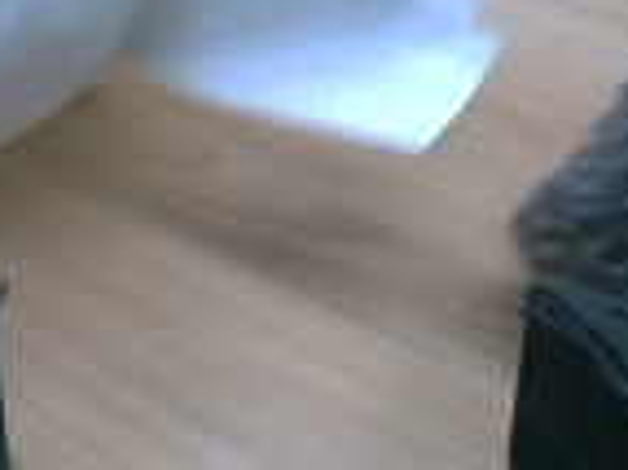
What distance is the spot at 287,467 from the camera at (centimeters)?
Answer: 18.5 cm
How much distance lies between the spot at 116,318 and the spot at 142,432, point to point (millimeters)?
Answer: 31 mm
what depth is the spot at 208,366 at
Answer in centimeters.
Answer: 20.1 cm
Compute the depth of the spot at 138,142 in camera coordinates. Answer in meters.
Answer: 0.250 m
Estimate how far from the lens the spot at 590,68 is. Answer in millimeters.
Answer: 273 mm
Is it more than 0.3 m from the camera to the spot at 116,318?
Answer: no
